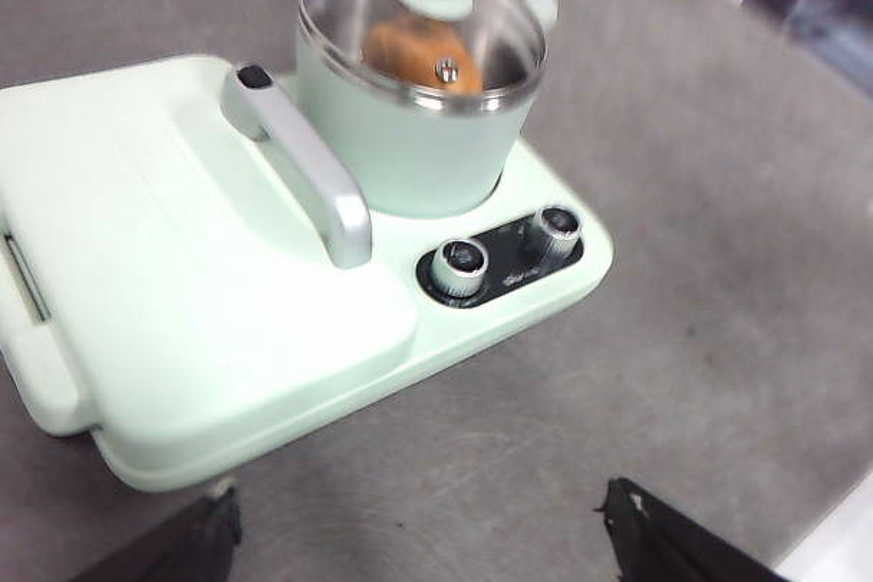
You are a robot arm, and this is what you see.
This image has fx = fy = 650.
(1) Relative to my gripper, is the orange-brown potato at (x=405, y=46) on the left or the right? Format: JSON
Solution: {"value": "left"}
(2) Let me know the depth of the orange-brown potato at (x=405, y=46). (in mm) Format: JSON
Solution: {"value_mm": 402}
